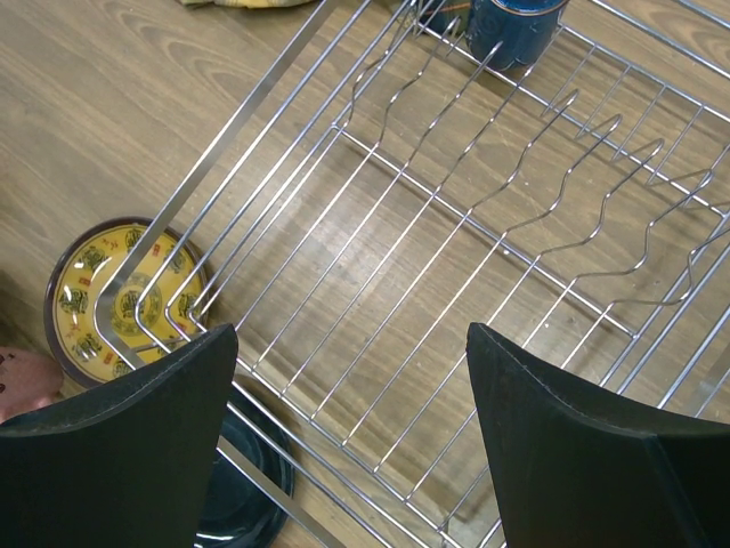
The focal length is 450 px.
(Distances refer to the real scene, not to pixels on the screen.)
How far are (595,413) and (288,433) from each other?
31.1 centimetres

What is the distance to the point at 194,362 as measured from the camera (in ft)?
0.373

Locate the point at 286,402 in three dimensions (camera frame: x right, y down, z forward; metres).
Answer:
(-0.062, 0.096, 0.343)

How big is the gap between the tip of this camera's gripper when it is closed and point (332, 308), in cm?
22.2

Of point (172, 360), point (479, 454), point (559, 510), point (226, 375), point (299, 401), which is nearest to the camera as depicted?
point (559, 510)

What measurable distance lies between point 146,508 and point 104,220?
387mm

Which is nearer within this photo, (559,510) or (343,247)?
(559,510)

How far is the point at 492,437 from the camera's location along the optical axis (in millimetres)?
120

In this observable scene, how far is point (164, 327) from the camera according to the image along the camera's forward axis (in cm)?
38.3

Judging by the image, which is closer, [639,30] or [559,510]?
[559,510]

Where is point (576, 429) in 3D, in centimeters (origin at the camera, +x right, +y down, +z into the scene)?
(3.3, 2.4, 7.1)

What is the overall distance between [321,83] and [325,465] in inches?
12.70

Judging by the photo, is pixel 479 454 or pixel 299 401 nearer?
pixel 479 454

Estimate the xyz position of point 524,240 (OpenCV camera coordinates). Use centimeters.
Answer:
(12.4, -2.9, 35.6)

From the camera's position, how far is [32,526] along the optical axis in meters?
0.063

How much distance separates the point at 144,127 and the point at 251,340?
226mm

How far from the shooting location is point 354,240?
375mm

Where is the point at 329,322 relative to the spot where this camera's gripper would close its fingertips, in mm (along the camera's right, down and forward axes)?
(-26, 18, 220)

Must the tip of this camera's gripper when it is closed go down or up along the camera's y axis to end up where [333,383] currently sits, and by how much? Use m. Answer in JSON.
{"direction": "down", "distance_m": 0.066}

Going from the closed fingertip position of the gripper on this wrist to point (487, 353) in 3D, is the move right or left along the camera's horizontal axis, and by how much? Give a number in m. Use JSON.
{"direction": "right", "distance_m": 0.039}

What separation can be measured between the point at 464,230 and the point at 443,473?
0.191 meters

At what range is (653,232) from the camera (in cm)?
34.4

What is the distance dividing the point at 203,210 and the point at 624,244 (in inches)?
13.08

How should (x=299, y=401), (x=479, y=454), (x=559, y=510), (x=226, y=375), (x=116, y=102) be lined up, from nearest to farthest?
(x=559, y=510) < (x=226, y=375) < (x=479, y=454) < (x=299, y=401) < (x=116, y=102)

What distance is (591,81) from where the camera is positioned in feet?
1.194

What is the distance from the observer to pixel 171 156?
1.333ft

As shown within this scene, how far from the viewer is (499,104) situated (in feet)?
1.221
